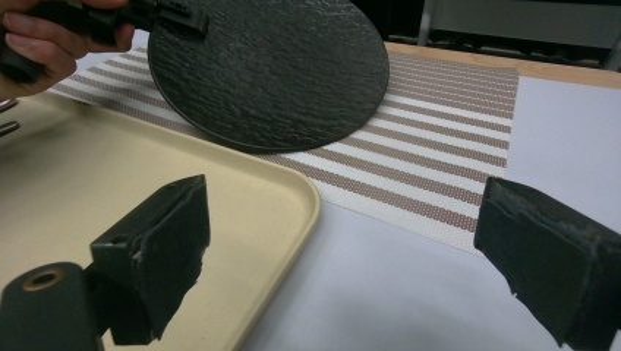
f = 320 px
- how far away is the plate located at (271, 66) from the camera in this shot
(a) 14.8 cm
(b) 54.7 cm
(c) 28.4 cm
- c
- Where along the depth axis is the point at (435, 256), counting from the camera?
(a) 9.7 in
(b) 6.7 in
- b
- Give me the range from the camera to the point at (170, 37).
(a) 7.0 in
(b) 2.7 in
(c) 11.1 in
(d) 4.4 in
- c
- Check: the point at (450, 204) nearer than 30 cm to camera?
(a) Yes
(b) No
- a
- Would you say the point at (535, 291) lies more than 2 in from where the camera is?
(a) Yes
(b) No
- a
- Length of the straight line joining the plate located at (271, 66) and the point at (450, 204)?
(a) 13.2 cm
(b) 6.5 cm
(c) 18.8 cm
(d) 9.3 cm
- c
